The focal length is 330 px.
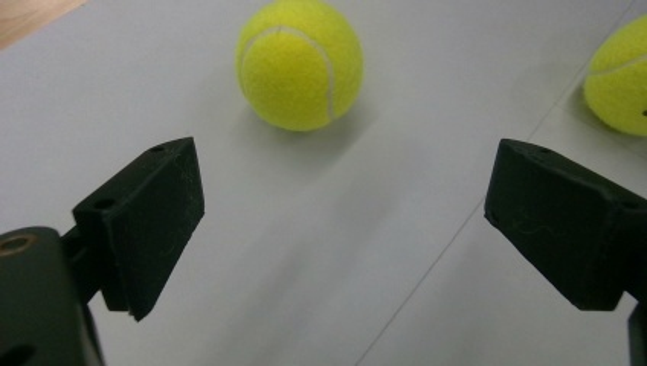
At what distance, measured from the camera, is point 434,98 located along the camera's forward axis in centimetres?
20.6

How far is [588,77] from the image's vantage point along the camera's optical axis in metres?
0.19

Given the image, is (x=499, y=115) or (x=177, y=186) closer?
(x=177, y=186)

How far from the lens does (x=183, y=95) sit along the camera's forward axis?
0.678ft

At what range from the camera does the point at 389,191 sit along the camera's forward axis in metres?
0.18

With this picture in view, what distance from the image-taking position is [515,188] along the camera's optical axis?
0.09 meters

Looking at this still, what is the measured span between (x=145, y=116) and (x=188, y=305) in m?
0.12

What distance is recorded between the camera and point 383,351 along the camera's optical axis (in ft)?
0.48

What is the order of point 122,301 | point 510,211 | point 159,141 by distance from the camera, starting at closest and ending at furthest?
point 122,301, point 510,211, point 159,141

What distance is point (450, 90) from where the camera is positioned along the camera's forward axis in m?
0.21

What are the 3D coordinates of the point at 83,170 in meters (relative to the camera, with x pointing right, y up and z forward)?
(-0.134, 0.007, 0.185)

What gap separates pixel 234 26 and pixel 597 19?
0.26 meters

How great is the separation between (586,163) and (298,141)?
0.547 feet

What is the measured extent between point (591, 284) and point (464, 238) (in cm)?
10.5

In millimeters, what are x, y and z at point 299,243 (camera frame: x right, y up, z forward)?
(-11, -31, 167)

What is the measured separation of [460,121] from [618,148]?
0.306 feet

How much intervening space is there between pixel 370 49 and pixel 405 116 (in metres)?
0.06

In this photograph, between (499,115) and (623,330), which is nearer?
(623,330)

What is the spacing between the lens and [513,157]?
8.6cm

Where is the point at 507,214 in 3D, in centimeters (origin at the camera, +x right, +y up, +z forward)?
(5.0, -0.9, 8.9)

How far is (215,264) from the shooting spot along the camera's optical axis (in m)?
0.16

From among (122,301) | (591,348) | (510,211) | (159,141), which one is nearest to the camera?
(122,301)
